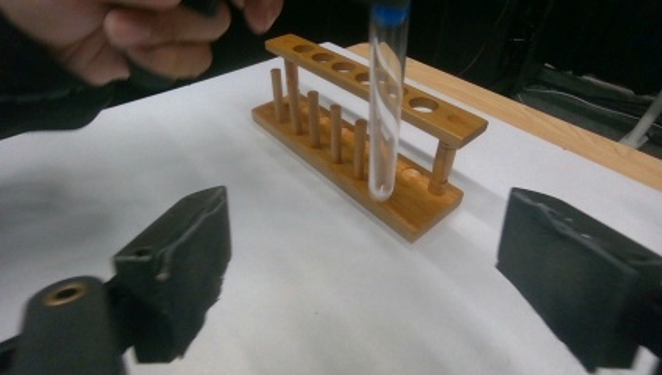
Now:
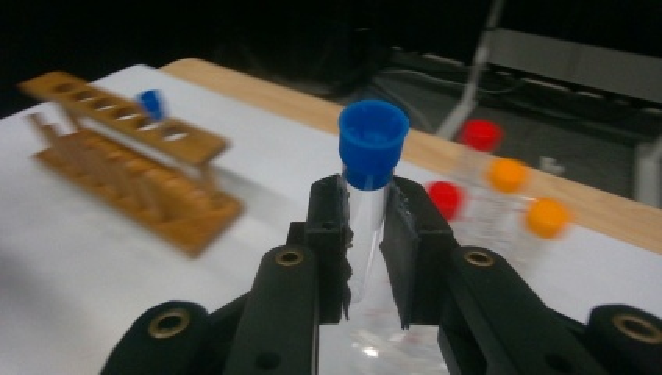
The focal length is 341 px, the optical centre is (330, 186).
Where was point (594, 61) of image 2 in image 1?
out of view
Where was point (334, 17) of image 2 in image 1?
[494, 24]
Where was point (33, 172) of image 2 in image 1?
[251, 125]
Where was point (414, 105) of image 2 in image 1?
hidden
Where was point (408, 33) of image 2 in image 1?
[567, 50]
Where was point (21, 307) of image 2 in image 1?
[252, 245]
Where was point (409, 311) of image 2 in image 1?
on the gripper
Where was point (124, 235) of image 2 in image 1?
[336, 200]
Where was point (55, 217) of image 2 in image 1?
[272, 169]
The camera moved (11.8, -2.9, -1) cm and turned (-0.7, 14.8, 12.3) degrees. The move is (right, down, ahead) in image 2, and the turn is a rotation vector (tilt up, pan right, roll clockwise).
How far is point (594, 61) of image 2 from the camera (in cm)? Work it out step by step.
In image 1: out of view, so can't triangulate
Estimated depth ≈ 131.2 cm
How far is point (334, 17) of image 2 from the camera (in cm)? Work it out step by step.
In image 1: (494, 24)
Lens distortion: small
Corrected for the turn = (494, 24) rotated by (0.7, -14.8, -12.3) degrees = (362, 10)
Disparity in x = 362 − 334 = 28 px
Pixels from centre = 362 − 330 = 32 px
Depth = (focal length × move right − pixels from centre × move ahead) ÷ disparity = (341 × 11.8 − 32 × (-1)) ÷ 28 = (4023.8 − (-32)) ÷ 28 = 4055.8 ÷ 28 = 144.8 cm
